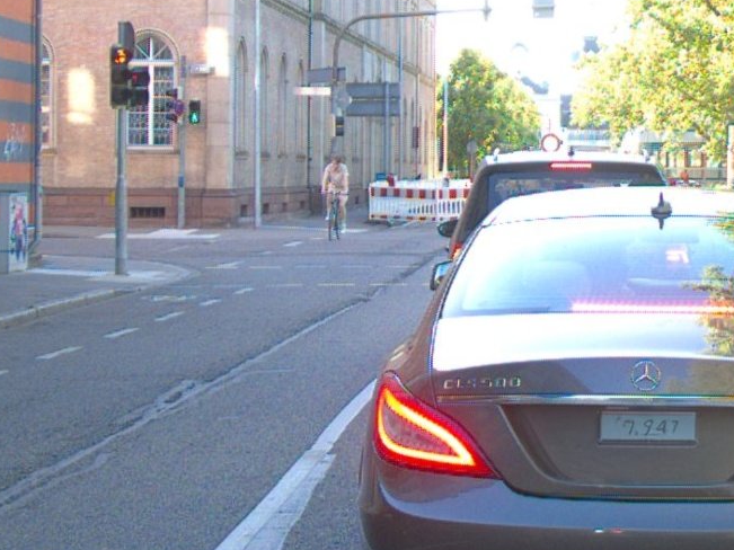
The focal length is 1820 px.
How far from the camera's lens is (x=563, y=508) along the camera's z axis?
4.95 meters

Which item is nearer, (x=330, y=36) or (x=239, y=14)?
(x=239, y=14)

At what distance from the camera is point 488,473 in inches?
198

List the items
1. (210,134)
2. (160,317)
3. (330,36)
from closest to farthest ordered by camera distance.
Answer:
(160,317) < (210,134) < (330,36)

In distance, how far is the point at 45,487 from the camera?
9.49 m

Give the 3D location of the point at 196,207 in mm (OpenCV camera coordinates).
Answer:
(-4053, -1568, 45103)

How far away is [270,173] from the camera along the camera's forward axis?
50.3m

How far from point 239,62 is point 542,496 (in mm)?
41500

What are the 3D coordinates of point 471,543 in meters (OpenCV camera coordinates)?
(0.29, 0.70, 5.01)

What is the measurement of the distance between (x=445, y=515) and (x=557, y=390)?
1.53 ft

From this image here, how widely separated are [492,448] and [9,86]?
22.7 m

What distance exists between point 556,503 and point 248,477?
461 centimetres

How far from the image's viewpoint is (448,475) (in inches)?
201

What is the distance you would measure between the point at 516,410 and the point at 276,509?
11.9 feet

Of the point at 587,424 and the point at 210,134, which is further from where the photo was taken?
the point at 210,134

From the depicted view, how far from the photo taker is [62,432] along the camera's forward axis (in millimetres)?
11429

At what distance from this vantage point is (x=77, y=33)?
45.3m

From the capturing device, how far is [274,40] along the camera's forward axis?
50623 mm

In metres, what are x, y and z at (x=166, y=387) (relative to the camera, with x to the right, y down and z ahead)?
(-1.43, 0.77, 13.65)

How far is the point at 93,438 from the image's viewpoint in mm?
11135

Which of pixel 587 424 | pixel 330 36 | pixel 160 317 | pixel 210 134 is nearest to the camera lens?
pixel 587 424

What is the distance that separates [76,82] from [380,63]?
2763 cm

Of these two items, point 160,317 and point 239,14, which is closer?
point 160,317
